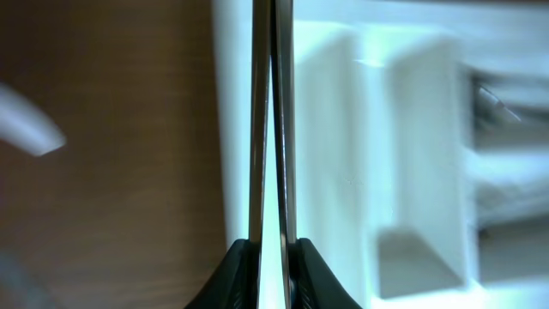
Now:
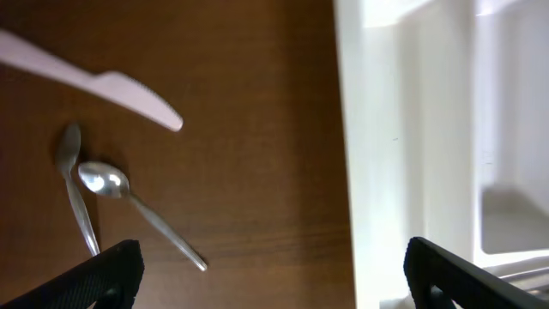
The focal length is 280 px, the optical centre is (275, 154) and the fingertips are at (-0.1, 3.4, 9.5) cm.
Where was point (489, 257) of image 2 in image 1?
[385, 303]
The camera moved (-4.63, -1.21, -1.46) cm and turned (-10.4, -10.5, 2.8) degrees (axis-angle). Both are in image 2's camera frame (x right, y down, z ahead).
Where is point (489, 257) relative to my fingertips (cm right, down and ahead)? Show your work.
Same point in image 1: (385, 303)
Lens distortion: small
Corrected for the turn = (385, 303) rotated by (10.4, 10.5, -2.8) degrees = (444, 247)
Shift in x = 444 - 489 = -45 px
Pixels from centre = 444 - 275 = 169 px
Depth = (focal length * move right - pixels from centre * move ahead) / shift = (280 * (-4.63) - 169 * (-1.46)) / (-45) = (-1296.4 - (-246.74)) / (-45) = -1049.66 / (-45) = 23.3 cm
Right of the camera ≈ 18.1 cm
Down from the camera ≈ 8.7 cm
Offset = (right, down, depth) - fingertips = (18.1, 8.7, 23.3) - (-0.1, 3.4, 9.5) = (18.2, 5.3, 13.8) cm
Between the fingers? no
